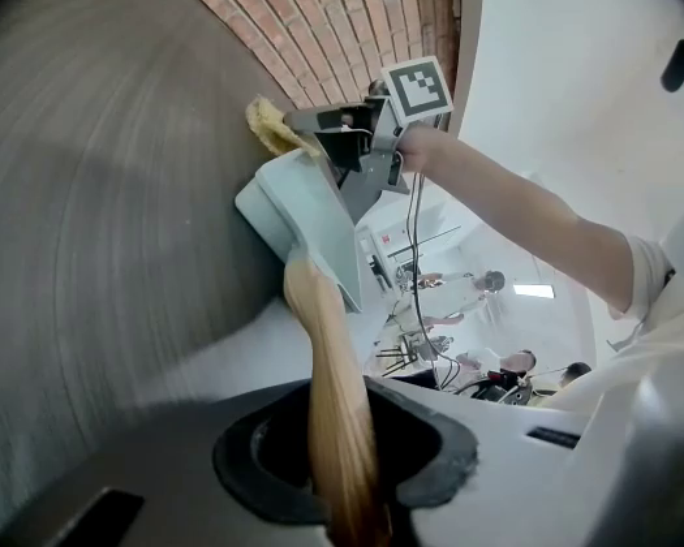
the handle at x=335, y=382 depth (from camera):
8 cm.
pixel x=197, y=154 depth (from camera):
11 cm.
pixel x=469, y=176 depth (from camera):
21 cm.
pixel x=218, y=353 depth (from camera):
8 cm.
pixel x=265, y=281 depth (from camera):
13 cm.
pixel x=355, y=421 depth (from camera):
7 cm.
